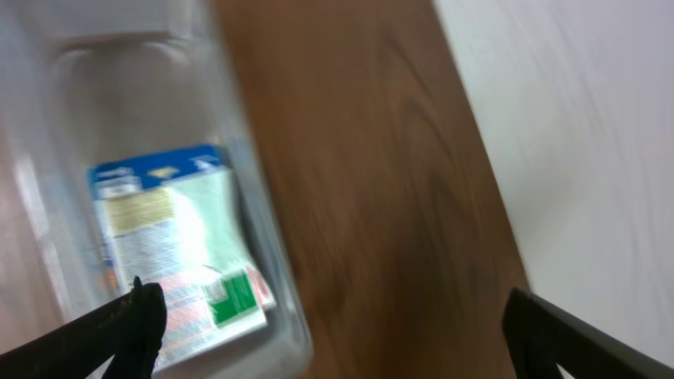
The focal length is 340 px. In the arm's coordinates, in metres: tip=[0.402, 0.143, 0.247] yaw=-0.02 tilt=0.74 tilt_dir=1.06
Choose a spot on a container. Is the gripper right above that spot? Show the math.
Container: pixel (118, 85)
Going straight down, the gripper lands at: (234, 276)
Offset right in the picture ≈ -0.110 m
Offset up in the picture ≈ 0.168 m
Picture right, in the arm's axes = (cos(yaw), sin(yaw)) = (cos(-0.02), sin(-0.02)) = (1.000, -0.020)
Picture up, in the arm's axes = (-sin(yaw), cos(yaw)) = (0.020, 1.000)
Move = offset right · picture right + offset up · picture up = -0.110 · (1.000, -0.020) + 0.168 · (0.020, 1.000) = (-0.107, 0.170) m
New position = tip + move = (0.402, 0.143) + (-0.107, 0.170) = (0.295, 0.313) m
Distance to move = √((-0.107)² + 0.170²) = 0.201 m
Lined up (within 0.02 m)? 0.201 ≥ 0.02, so no
